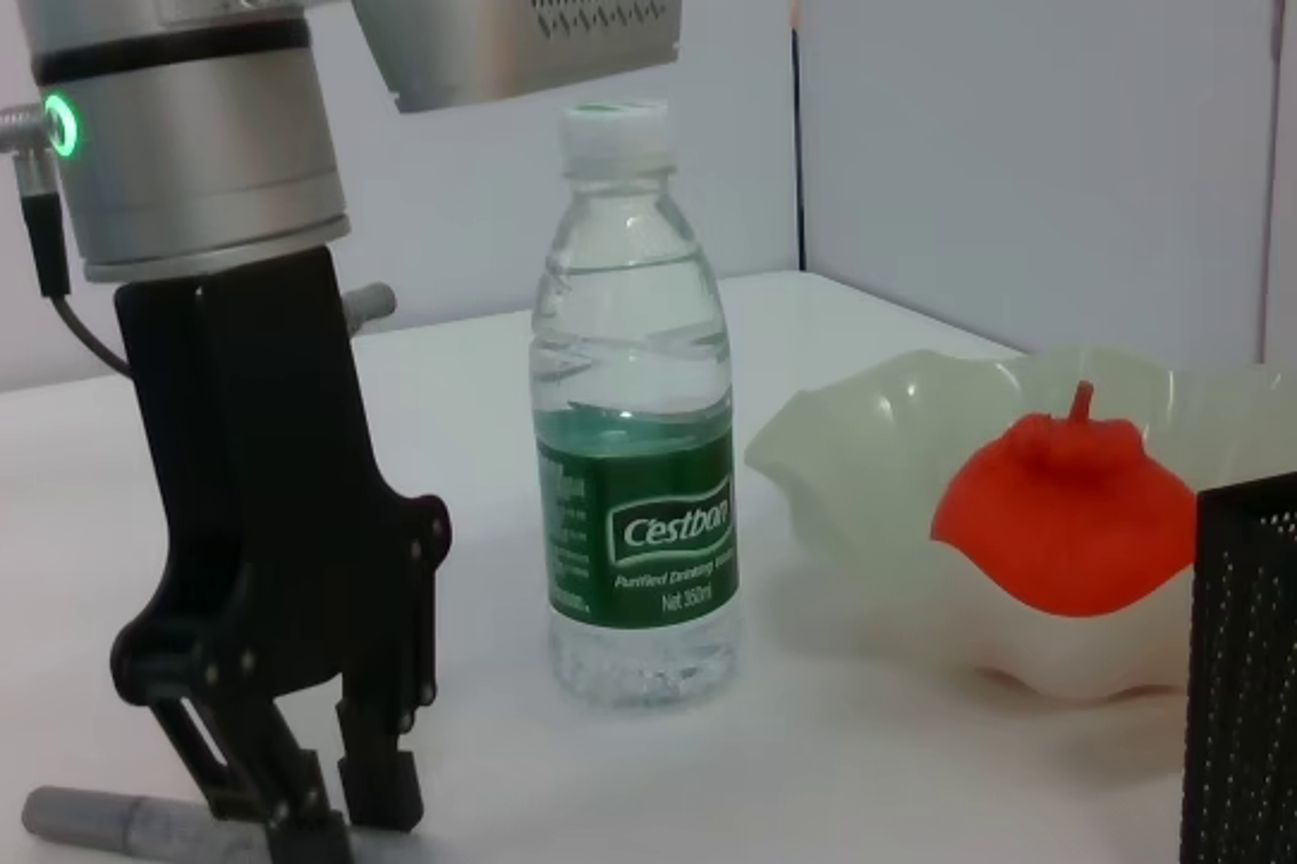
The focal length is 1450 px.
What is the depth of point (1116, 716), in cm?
42.2
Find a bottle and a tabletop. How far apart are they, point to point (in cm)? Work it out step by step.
Bottle: at (635, 465), depth ≈ 41.0 cm
Tabletop: at (84, 714), depth ≈ 44.6 cm
Difference in the image plane ≈ 18.7 cm
Depth difference = 44.6 - 41.0 = 3.6 cm
Total distance = √(difference in the image plane² + depth difference²) = √(18.7² + 3.6²) = 19.0 cm
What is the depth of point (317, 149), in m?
0.31
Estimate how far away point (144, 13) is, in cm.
28.2
